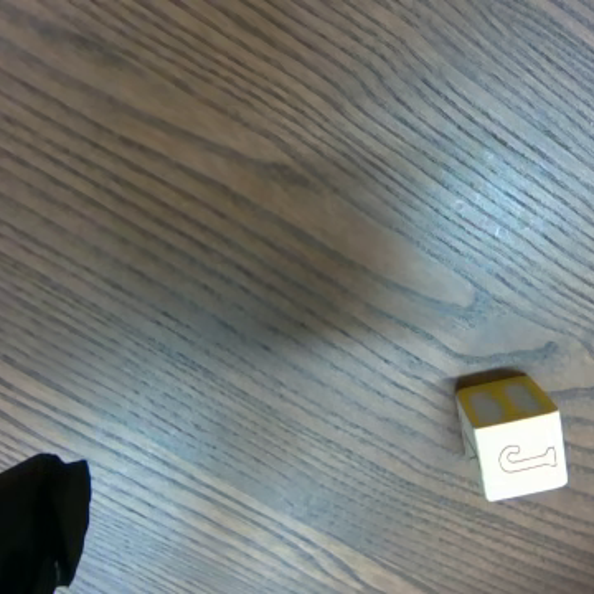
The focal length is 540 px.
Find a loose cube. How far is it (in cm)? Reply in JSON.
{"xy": [515, 441], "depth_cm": 18.2}
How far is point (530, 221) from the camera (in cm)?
19.1
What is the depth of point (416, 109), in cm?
18.0
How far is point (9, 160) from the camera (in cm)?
18.2
